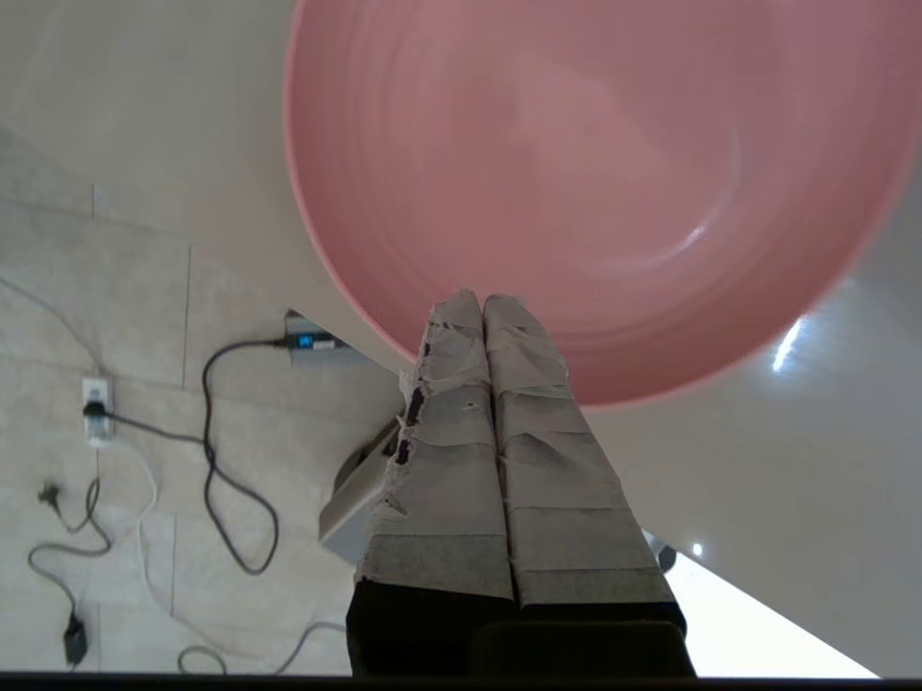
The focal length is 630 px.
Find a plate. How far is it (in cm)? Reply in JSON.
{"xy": [611, 181], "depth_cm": 22.9}
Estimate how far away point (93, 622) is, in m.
1.582
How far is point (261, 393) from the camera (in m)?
1.300
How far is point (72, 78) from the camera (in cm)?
22.6
